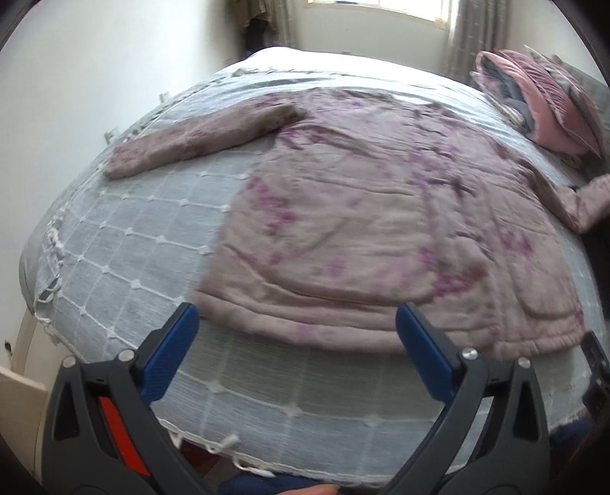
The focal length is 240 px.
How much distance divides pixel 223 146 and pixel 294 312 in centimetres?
33.1

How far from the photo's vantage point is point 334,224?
0.25 metres

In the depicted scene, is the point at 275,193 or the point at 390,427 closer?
the point at 390,427

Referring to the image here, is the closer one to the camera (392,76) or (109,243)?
(109,243)

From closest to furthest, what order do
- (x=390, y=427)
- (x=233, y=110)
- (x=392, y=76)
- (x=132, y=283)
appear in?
(x=390, y=427) → (x=132, y=283) → (x=233, y=110) → (x=392, y=76)

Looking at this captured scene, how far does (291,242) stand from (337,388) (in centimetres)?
14.6

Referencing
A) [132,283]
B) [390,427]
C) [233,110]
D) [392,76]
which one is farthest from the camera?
[392,76]

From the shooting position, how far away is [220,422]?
0.499 ft

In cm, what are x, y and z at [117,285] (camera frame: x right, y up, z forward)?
(-23.3, -5.5, 23.7)

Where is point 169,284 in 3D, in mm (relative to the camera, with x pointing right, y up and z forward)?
(-146, -48, 239)

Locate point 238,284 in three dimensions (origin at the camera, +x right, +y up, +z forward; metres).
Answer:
(-0.053, -0.037, 0.205)

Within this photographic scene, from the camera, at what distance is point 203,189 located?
333 mm

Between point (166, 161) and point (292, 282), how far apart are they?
1.178ft

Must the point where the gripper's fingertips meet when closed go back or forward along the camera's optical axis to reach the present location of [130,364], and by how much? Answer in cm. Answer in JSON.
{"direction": "back", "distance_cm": 7.1}

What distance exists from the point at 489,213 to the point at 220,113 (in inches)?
22.16

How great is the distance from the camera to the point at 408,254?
0.22 metres

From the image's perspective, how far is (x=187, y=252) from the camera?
0.27 meters

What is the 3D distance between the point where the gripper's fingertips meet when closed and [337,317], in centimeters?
7.3

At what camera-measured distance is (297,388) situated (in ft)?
0.57

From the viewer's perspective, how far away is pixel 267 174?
0.30m

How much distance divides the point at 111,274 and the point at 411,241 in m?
0.38

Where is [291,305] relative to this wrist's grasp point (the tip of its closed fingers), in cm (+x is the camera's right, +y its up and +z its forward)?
(-0.4, -1.9, 6.8)

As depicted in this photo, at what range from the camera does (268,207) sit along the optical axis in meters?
0.26

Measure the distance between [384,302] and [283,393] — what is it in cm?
11.9

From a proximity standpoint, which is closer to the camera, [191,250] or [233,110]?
[191,250]

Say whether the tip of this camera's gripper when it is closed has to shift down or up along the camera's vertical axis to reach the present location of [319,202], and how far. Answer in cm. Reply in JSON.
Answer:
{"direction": "up", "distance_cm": 8.1}

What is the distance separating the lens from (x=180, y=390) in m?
0.17
